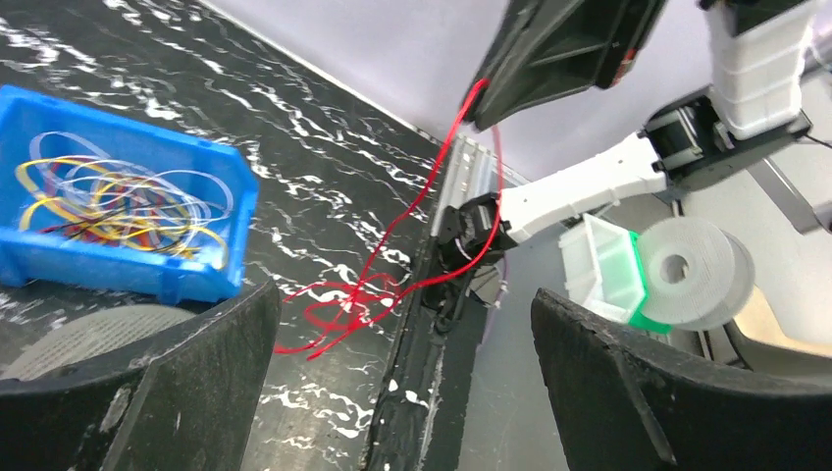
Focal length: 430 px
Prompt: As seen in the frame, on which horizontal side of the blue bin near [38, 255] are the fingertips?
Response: right

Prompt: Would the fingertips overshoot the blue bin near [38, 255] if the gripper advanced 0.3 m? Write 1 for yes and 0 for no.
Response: 1

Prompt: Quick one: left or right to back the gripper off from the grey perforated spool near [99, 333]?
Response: right

